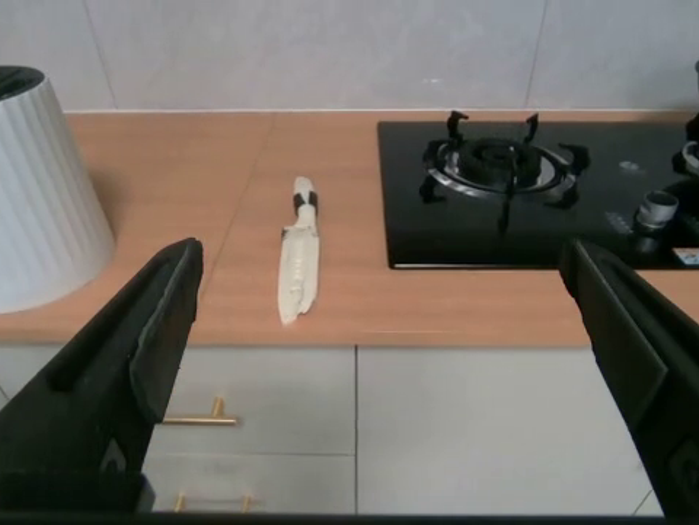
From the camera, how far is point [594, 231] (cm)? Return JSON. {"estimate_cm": 57.7}
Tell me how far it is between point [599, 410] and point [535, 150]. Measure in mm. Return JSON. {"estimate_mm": 364}
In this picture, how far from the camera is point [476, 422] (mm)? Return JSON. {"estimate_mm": 560}
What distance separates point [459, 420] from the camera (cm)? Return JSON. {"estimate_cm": 55.7}
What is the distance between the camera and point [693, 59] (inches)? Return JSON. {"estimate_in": 33.4}
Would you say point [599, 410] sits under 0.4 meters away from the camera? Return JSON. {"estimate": false}
